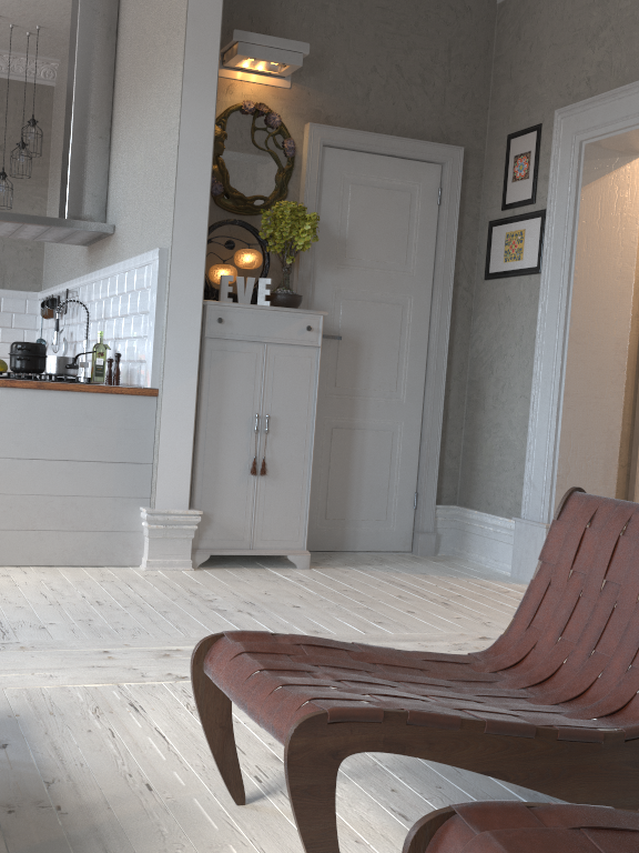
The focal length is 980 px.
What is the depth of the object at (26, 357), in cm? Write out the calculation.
Endpoints: (9, 357), (46, 357)
Physical span ~ 17.5 cm
Span in the image = 46 - 9 = 37 px
Distance from the camera = focal length * physical span / span in the image = 980 * 17.5 / 37 = 463.5 cm
